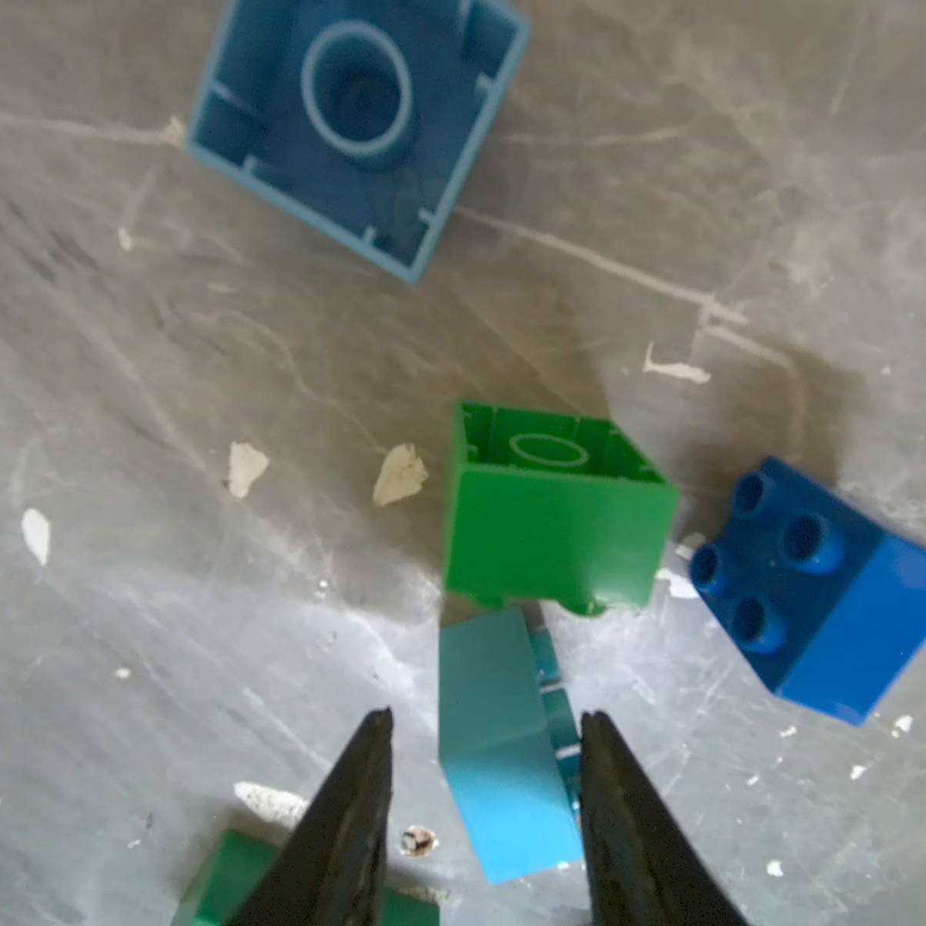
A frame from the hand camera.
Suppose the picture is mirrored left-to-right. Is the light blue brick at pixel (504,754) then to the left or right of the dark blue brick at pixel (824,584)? right
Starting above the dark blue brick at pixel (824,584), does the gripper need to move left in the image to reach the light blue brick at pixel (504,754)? yes
